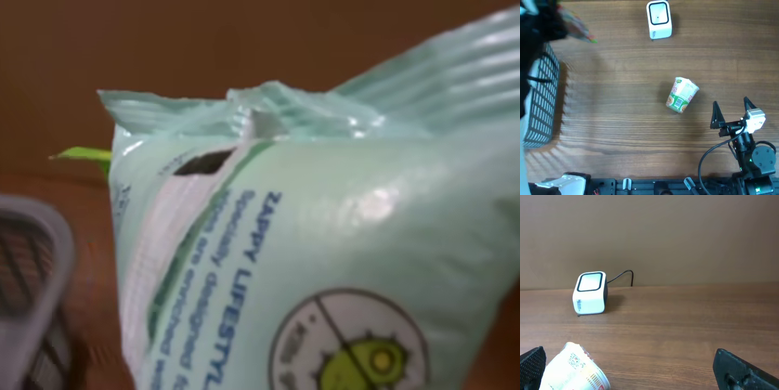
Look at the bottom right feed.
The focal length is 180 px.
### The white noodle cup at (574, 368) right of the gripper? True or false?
False

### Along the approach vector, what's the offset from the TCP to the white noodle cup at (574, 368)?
9.5 cm

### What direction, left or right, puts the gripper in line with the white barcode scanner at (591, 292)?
Left

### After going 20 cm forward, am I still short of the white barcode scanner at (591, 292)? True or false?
True

